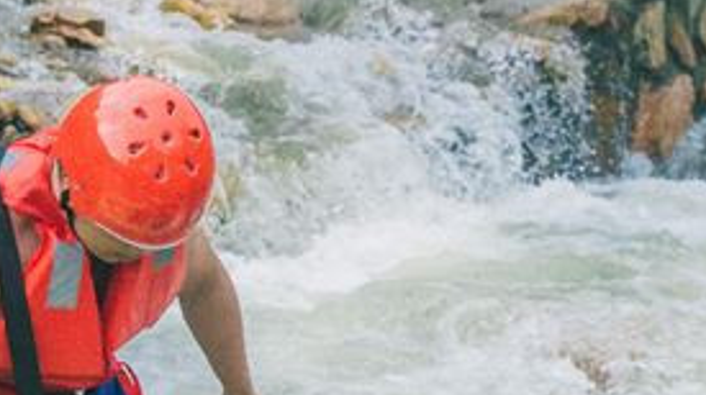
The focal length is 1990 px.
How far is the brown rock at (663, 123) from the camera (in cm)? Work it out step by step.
Edge pixels: (664, 81), (664, 160)
Actual size: about 32.5 cm
Size in the image = 160 - 81 = 79 px
Depth = focal length * actual size / size in the image = 1990 * 32.5 / 79 = 818.7 cm
